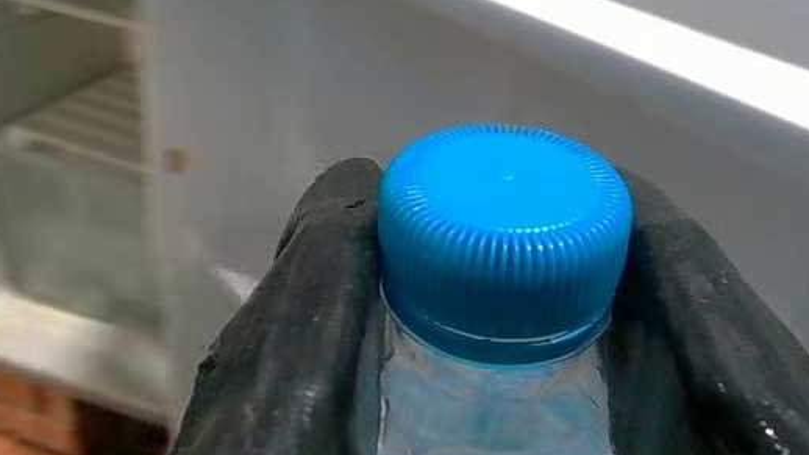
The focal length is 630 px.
Give me the width of the blue cap @ [503, 221], please. Reply in plain English.
A gripper closing on the blue cap @ [503, 221] needs an opening of about 2.8 centimeters.
What's the z-distance of the blue cap @ [503, 221] from the camera? Reply in plain English.
The estimated depth of the blue cap @ [503, 221] from the camera is 6.7 centimeters.
